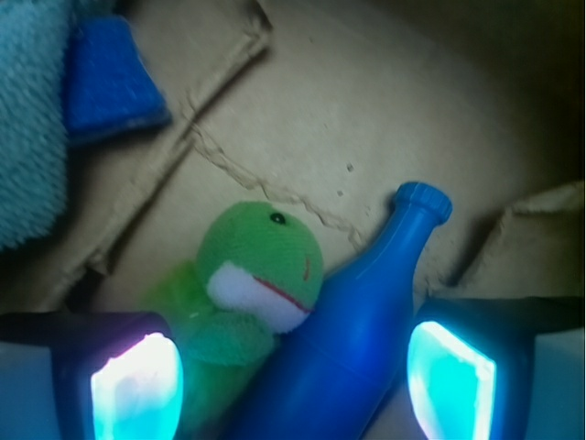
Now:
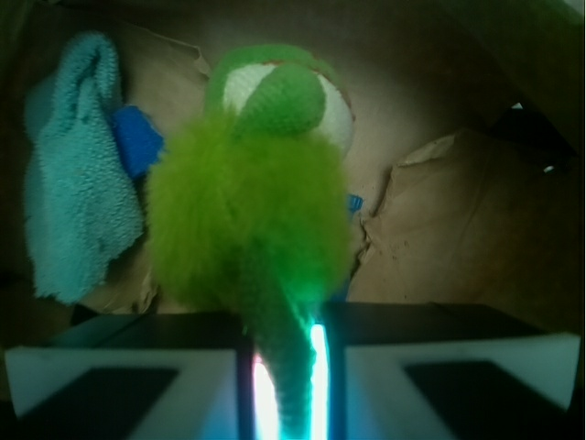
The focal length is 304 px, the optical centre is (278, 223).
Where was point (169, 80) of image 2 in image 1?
[192, 17]
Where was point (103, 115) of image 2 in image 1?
[65, 6]
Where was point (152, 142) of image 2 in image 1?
[131, 82]
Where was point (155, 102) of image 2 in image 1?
[159, 40]
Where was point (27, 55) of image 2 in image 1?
out of view
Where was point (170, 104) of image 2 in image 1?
[181, 50]
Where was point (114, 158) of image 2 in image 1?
[51, 75]
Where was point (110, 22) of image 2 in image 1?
out of view
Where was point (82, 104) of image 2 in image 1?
out of view
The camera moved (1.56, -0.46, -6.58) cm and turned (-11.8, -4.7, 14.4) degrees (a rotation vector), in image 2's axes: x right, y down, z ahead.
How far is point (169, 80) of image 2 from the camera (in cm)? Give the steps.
Same point in image 1: (192, 17)
Lens distortion: too large to triangulate
Depth ≈ 14.7 cm
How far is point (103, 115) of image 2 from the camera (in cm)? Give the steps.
Same point in image 1: (65, 6)
Lens distortion: too large to triangulate
Depth ≈ 12.3 cm
